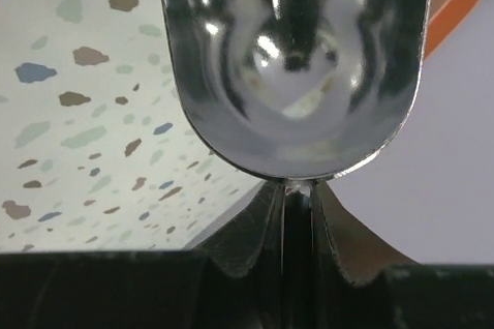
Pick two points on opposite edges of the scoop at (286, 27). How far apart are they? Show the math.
Real size ≈ 6.7 cm
Opposite edges: (166, 27), (425, 27)
Size in the image = 425 − 166 = 259 px
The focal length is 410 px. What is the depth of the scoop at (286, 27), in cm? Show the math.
Depth = focal length × real size / size in the image = 410 × 6.7 / 259 = 10.6 cm
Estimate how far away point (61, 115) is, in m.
0.228
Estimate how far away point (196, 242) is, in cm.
62.5
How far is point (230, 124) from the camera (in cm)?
10.8
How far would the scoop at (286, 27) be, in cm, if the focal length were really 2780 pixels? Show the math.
Depth = focal length × real size / size in the image = 2780 × 6.7 / 259 = 71.9 cm
